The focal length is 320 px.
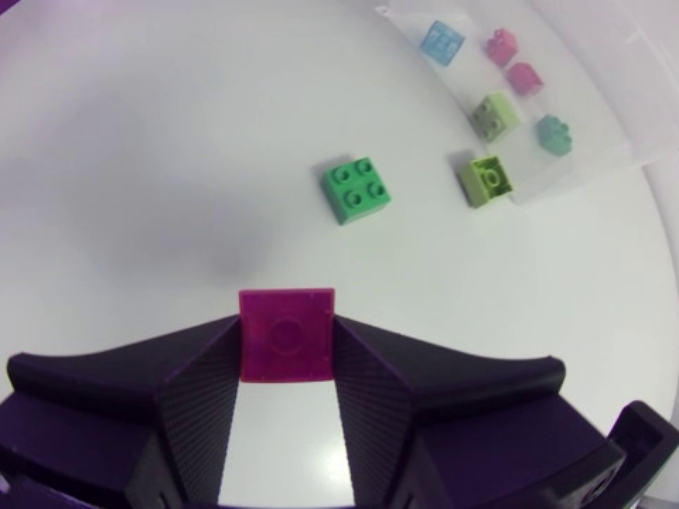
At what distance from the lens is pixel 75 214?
0.535 ft

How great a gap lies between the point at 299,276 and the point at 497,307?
148 millimetres

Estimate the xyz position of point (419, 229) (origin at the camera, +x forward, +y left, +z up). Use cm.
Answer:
(21.5, -5.5, 1.6)

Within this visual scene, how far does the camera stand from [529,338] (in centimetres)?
22.2

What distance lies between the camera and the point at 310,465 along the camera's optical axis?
17.0 cm

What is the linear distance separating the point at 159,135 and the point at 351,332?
195 mm

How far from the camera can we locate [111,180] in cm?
17.4

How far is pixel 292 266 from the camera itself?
0.19 metres

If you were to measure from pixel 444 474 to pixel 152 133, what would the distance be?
0.783 feet

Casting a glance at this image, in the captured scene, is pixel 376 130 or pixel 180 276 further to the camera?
pixel 376 130

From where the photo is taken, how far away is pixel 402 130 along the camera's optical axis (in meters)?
0.23

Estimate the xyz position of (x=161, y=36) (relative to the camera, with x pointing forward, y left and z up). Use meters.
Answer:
(0.203, 0.149, 0.194)

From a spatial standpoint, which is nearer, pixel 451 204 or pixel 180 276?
pixel 180 276

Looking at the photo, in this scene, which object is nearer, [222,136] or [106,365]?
[106,365]

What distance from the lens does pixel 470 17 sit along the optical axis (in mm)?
178

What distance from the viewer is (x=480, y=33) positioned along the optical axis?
180 millimetres

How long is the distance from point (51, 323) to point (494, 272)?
0.32 m

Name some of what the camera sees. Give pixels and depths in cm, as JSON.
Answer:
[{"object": "magenta brick", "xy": [286, 347], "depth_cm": 10.1}]
